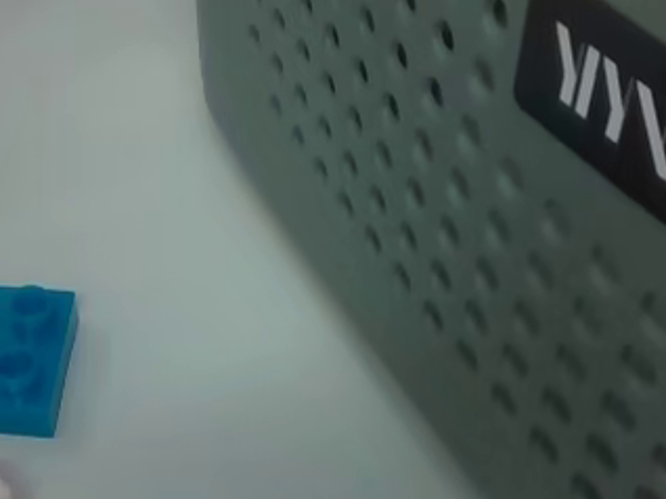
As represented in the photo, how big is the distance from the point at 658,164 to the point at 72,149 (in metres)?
0.180

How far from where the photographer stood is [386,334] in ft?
0.754

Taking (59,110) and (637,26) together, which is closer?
(637,26)

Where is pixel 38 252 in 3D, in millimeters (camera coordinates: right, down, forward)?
(-65, 1, 277)

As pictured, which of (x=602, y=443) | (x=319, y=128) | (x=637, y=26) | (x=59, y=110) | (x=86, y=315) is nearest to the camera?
(x=637, y=26)

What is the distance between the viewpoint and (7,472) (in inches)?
9.27

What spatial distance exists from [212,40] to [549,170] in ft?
0.356

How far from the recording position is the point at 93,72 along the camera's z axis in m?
0.320

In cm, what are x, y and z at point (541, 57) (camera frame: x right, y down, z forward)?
(2.6, -2.4, 16.2)

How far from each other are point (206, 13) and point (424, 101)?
8.1 cm

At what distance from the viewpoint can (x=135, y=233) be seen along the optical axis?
28.2 cm

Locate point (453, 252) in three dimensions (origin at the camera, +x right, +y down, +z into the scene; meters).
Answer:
(0.018, 0.001, 0.198)

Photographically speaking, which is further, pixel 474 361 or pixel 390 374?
pixel 390 374

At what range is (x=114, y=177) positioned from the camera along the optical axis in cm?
29.4

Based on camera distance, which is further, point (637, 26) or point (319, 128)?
point (319, 128)

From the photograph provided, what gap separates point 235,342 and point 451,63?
99 millimetres

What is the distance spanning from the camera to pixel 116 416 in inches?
9.71

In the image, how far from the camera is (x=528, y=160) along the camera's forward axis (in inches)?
6.79

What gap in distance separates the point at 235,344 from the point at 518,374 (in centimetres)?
8.2

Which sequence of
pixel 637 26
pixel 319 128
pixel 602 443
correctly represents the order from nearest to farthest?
pixel 637 26, pixel 602 443, pixel 319 128

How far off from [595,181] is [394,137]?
0.154 ft

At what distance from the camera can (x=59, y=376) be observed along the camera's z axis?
242 mm

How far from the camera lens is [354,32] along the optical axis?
0.202 metres
